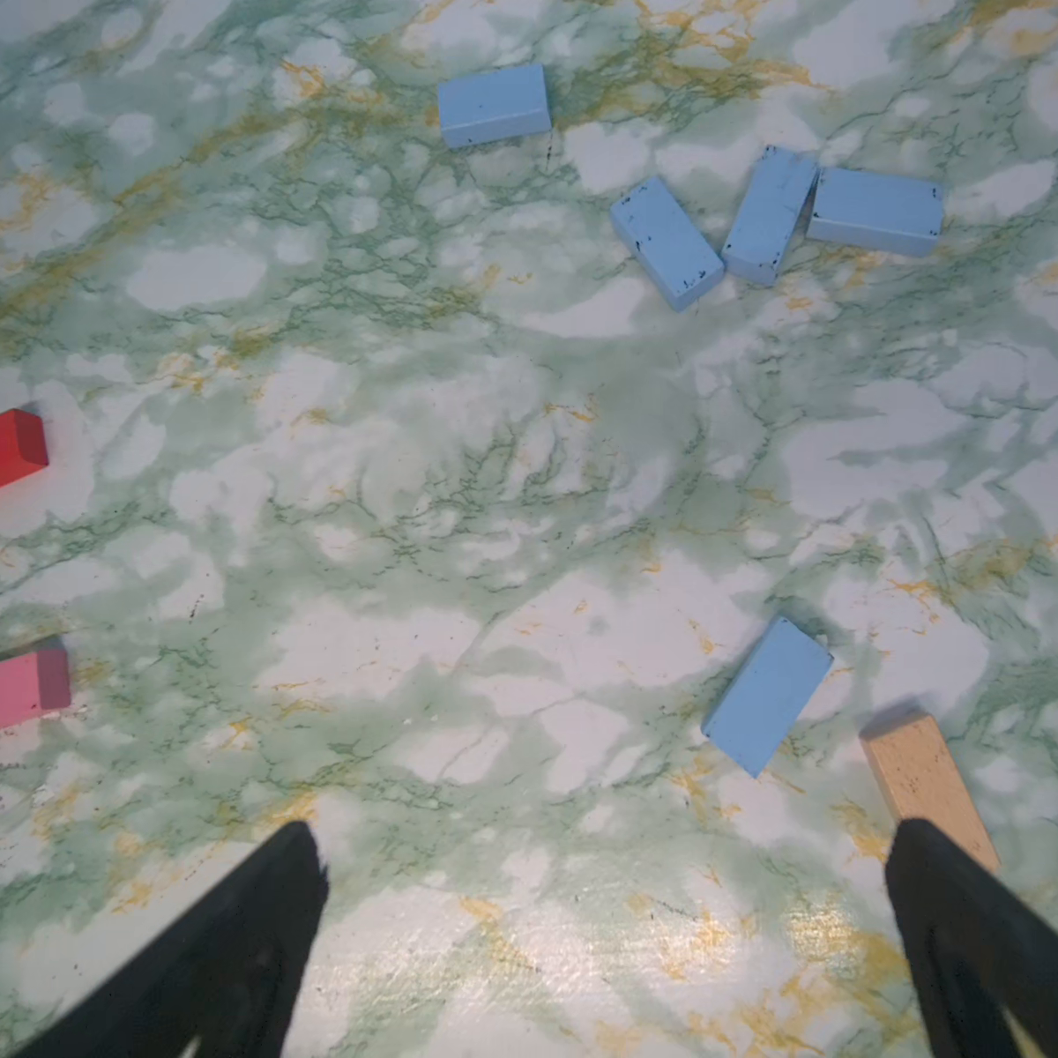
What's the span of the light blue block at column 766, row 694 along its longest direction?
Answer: It's 6.0 cm long.
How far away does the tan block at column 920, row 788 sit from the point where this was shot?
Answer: Roughly 24.6 cm.
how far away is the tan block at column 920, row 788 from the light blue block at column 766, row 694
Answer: Somewhere around 7.0 cm.
